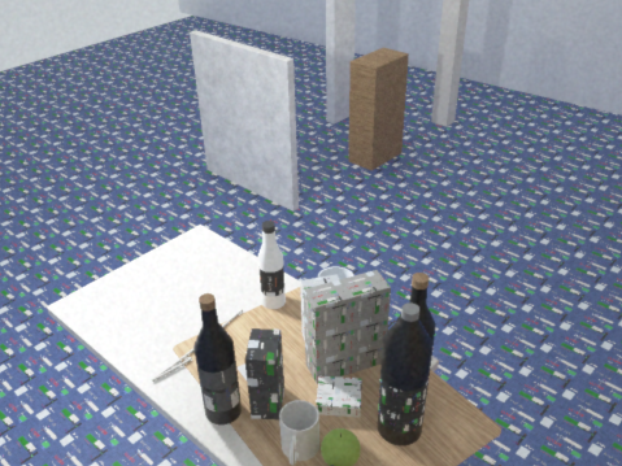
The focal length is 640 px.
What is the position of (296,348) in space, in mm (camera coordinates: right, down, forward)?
(-33, 265, 1448)

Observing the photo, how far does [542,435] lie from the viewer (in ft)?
6.800

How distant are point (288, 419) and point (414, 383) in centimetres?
26.5

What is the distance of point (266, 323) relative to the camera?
151.8 cm

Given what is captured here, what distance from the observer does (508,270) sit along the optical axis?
279.9 cm

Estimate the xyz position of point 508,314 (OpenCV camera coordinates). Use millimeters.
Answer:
(789, 329, 2561)

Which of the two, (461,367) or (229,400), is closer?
(229,400)

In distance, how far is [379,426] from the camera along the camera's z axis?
1235mm

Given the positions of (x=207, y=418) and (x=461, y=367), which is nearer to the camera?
(x=207, y=418)

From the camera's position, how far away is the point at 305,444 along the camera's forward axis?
1.172 m

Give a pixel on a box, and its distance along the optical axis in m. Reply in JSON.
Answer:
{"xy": [265, 373], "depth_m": 1.204}

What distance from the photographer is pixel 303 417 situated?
1.232m

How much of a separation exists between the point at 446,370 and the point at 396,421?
118.6 centimetres

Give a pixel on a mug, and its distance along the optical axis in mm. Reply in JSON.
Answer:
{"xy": [299, 440], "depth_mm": 1163}

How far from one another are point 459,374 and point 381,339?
1055mm

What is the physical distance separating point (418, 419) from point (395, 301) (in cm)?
145.2

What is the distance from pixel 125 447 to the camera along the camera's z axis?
205.4 cm

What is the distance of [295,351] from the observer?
1.441 metres
